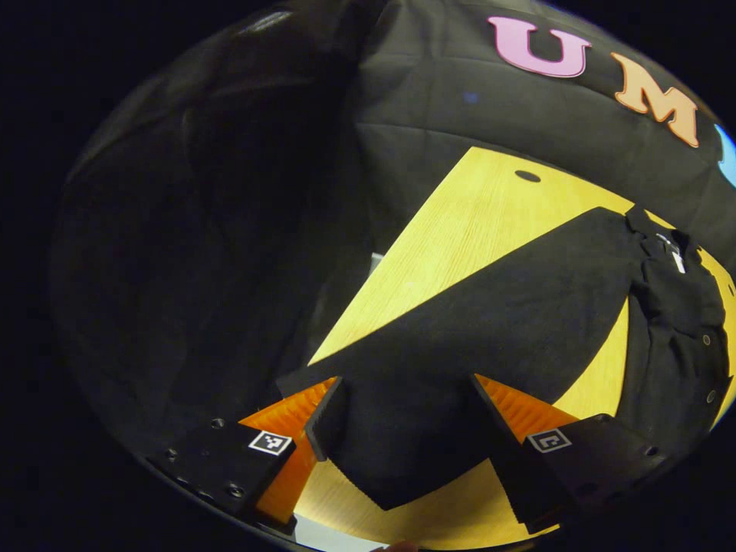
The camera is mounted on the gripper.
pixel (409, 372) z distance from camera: 0.127 meters
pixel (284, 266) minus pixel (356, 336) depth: 0.428 meters
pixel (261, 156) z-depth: 0.397 meters
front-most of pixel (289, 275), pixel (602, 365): Pixel (602, 365)
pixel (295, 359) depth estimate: 0.648 meters
